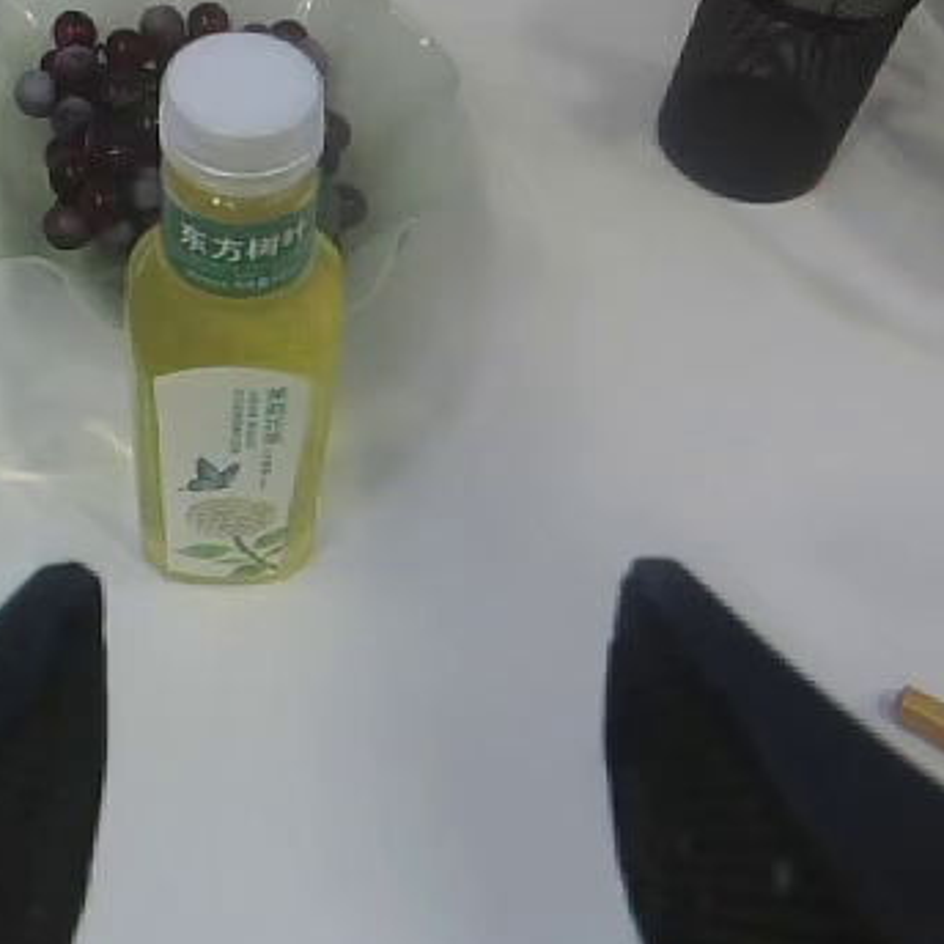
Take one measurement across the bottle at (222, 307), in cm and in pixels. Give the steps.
Physical span ≈ 6.0 cm
Endpoints: (127, 307), (344, 307)
Span in the image = 344 − 127 = 217 px
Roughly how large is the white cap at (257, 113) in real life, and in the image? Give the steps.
Physical span ≈ 3.9 cm
Endpoints: (160, 113), (322, 113)
Span in the image = 322 − 160 = 162 px
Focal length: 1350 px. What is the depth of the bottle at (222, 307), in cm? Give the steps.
Distance = focal length × physical span ÷ span in the image = 1350 × 6.0 ÷ 217 = 37.3 cm
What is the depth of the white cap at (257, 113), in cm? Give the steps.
Distance = focal length × physical span ÷ span in the image = 1350 × 3.9 ÷ 162 = 32.5 cm
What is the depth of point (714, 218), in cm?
59.6
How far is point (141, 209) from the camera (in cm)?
50.5
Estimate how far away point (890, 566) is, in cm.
48.9
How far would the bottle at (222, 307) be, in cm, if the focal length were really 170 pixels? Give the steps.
Distance = focal length × physical span ÷ span in the image = 170 × 6.0 ÷ 217 = 4.7 cm
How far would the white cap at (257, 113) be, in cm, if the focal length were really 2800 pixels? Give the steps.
Distance = focal length × physical span ÷ span in the image = 2800 × 3.9 ÷ 162 = 67.4 cm
